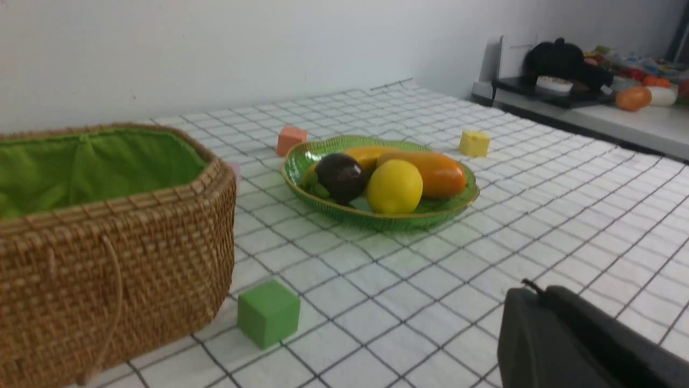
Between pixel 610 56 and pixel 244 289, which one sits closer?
pixel 244 289

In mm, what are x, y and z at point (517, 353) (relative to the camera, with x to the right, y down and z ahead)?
(35, 32, 102)

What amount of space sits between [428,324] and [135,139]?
309mm

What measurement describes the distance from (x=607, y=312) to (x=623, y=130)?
936 mm

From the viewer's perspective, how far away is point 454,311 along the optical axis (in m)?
0.450

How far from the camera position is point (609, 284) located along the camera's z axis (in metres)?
0.521

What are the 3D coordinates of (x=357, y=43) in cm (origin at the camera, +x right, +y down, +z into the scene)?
(2.2, -35.6, 111.2)

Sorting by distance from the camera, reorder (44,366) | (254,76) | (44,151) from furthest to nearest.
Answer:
(254,76)
(44,151)
(44,366)

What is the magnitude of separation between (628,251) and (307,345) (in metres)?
0.425

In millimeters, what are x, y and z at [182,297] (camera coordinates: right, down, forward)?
(-122, 72, 360)

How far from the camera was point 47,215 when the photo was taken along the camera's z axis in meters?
0.287

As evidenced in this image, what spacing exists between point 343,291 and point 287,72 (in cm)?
66.5

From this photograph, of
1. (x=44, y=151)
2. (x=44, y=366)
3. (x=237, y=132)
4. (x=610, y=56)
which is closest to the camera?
(x=44, y=366)

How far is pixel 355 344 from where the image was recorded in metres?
0.397

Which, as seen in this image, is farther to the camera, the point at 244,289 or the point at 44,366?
the point at 244,289

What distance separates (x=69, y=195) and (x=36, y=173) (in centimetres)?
3.3

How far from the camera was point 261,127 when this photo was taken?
0.863m

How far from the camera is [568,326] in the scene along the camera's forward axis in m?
0.097

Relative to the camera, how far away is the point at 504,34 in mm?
1526

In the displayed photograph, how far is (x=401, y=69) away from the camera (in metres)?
1.262

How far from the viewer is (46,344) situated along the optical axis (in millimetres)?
299

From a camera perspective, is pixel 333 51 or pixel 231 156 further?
pixel 333 51

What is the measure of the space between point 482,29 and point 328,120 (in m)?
0.734
